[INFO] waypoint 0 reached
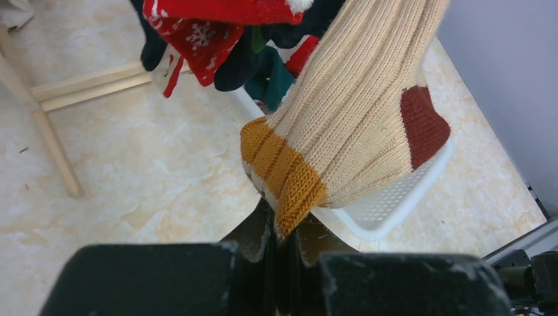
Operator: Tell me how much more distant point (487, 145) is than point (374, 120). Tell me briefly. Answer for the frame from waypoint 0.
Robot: 55.2 cm more distance.
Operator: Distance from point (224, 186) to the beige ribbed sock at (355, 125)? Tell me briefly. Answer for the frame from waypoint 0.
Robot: Somewhere around 35.3 cm.
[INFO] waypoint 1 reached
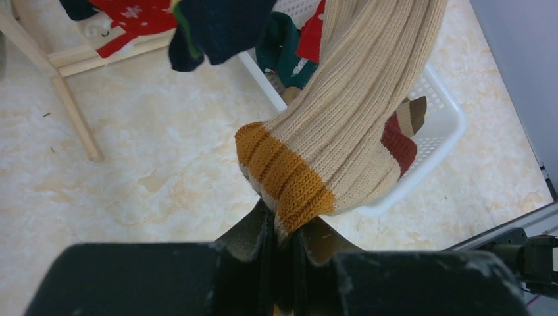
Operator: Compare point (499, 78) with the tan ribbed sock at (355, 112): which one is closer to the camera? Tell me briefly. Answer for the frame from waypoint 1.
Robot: Should be the tan ribbed sock at (355, 112).
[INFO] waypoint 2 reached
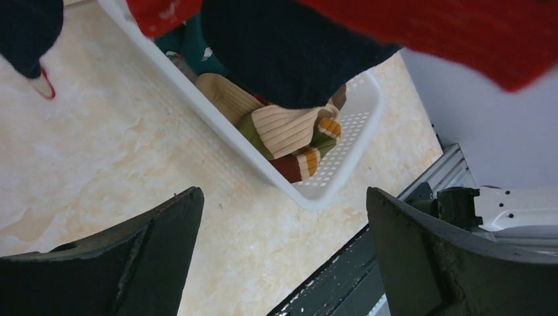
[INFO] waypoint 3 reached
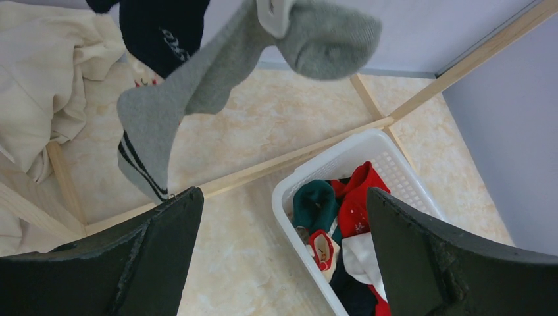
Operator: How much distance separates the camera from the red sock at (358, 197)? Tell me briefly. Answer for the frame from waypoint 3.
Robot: Close to 46.1 cm.
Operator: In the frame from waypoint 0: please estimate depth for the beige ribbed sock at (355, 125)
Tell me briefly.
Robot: Close to 9.8 cm.
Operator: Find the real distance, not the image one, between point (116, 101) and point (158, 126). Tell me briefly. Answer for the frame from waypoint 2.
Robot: ~5.6 cm
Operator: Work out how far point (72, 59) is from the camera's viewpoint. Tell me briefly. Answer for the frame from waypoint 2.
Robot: 32.9 cm or so.
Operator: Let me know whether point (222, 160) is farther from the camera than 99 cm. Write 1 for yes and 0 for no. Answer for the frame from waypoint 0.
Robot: 0
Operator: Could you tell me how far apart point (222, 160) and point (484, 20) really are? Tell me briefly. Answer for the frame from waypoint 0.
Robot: Roughly 74.6 cm.
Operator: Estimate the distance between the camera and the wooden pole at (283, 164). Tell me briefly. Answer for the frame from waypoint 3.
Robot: Looks like 50.1 cm.
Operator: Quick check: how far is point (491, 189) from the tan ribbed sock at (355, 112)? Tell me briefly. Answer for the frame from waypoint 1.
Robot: ~62.4 cm
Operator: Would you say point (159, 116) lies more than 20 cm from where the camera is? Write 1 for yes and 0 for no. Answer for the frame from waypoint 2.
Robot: 1
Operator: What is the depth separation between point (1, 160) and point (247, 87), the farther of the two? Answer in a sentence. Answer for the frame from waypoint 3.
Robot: It's 40.4 cm deeper.
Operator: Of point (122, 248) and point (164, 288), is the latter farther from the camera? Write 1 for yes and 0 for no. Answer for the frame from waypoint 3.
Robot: 1
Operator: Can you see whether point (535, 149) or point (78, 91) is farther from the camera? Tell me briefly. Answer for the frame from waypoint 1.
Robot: Point (535, 149), by depth.
